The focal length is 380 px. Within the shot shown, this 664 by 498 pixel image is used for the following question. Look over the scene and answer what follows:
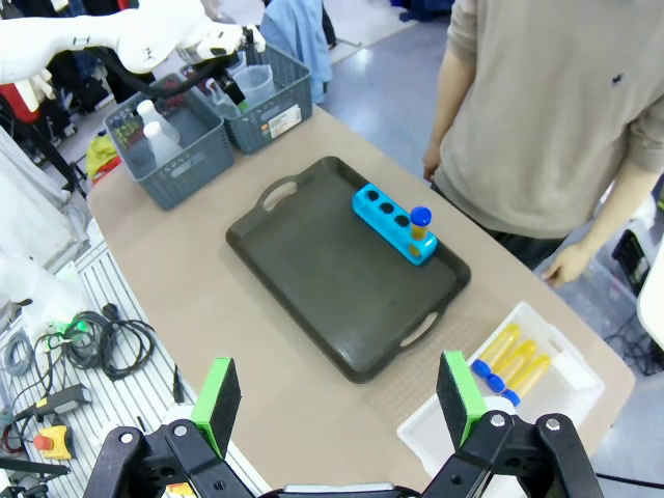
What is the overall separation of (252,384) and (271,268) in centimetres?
21.6

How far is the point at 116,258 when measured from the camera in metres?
0.74

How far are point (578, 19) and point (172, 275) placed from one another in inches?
32.58

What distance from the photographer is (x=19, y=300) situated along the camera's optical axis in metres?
0.65

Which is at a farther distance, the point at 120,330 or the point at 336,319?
the point at 120,330

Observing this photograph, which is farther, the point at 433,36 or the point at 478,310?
the point at 433,36

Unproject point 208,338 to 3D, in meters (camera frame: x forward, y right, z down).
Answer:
(0.646, -0.225, 0.150)

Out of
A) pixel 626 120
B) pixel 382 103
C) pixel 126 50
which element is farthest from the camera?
pixel 382 103

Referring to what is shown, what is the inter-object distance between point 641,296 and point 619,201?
0.682ft

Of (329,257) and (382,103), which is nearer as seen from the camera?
(329,257)

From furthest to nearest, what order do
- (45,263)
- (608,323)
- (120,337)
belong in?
(45,263) > (608,323) > (120,337)

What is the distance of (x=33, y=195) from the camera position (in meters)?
1.51

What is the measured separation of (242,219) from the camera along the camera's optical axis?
72.2 centimetres

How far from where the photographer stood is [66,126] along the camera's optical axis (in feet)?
7.45

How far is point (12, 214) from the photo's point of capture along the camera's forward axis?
4.396ft

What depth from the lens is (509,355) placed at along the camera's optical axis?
56.3cm

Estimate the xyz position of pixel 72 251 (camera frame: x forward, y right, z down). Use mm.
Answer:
(1784, -1476, -23)

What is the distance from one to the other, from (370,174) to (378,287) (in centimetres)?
25.6

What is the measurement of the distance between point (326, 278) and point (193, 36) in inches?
20.30

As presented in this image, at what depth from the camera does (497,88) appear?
0.56 metres

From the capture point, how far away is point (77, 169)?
194.9 centimetres

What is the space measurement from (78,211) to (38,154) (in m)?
0.96

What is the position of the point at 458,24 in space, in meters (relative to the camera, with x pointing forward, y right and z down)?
(0.590, 0.237, -0.436)
